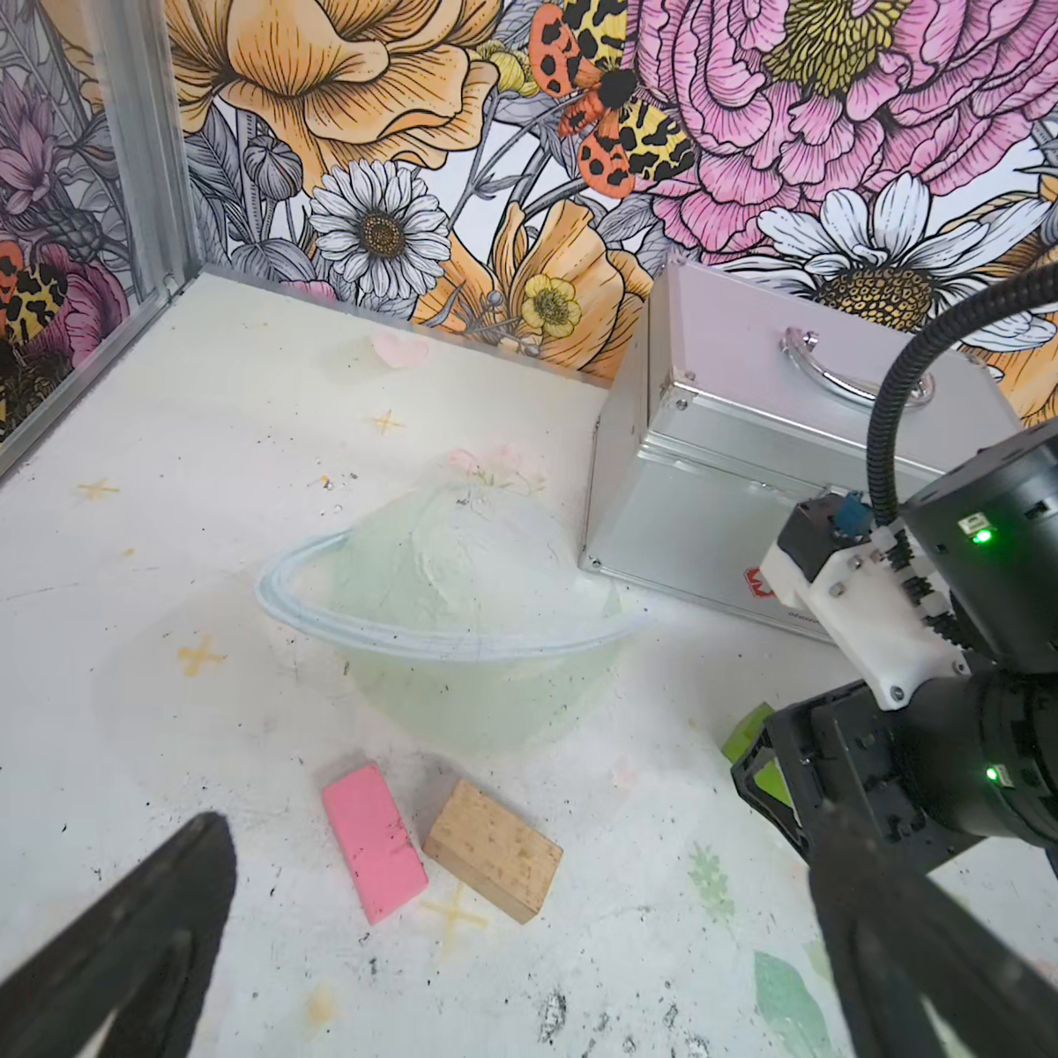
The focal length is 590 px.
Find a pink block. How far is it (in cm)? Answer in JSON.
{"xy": [374, 844], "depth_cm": 28.2}
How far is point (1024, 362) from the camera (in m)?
0.56
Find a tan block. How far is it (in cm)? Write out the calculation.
Position in the image: (493, 849)
Edge pixels: (440, 814), (547, 890)
Size in the image = √((547 - 440)² + (890 - 814)²) = 131 px
True size ≈ 5.9 cm
Depth = focal length × true size / size in the image = 590 × 5.9 / 131 = 26.6 cm
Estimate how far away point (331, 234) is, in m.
0.56
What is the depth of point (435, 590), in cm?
39.4
